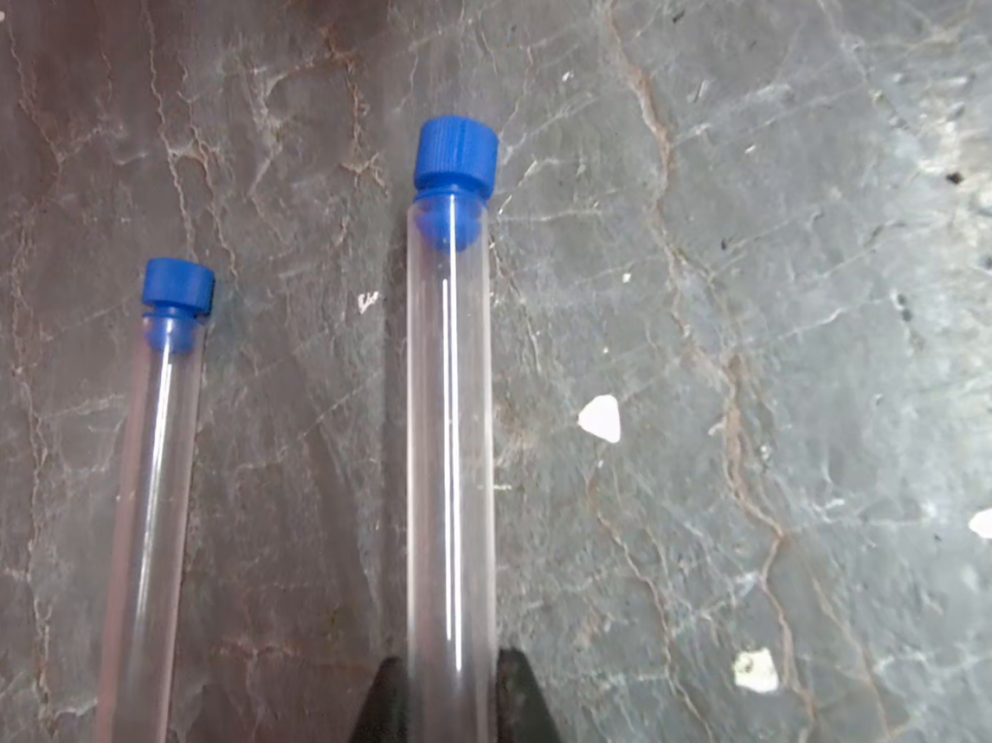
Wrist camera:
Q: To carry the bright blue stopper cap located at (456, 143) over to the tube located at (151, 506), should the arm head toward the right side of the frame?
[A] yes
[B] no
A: B
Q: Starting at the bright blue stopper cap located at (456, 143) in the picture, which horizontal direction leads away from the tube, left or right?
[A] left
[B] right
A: B
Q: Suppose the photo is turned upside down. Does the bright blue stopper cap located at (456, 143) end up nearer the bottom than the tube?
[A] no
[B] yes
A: B
